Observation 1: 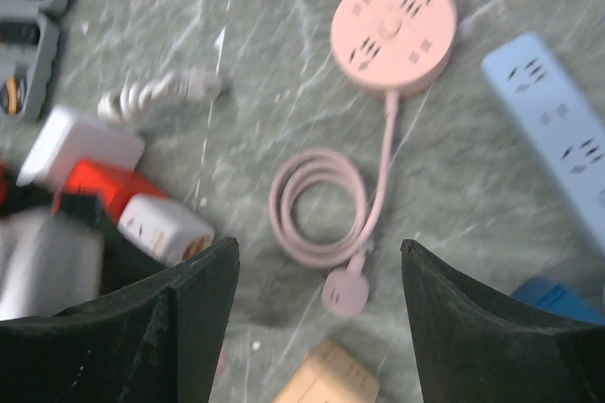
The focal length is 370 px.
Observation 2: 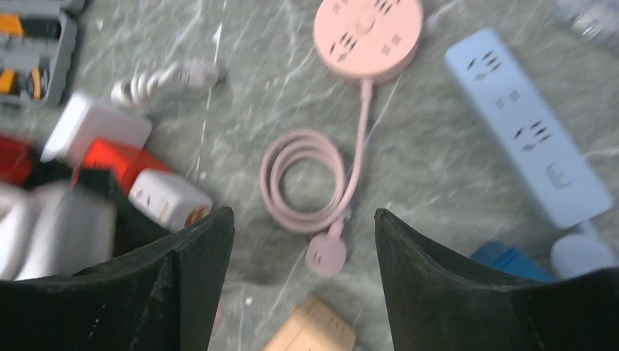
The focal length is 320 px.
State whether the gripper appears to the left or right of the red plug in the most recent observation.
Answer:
right
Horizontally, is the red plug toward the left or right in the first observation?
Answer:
left
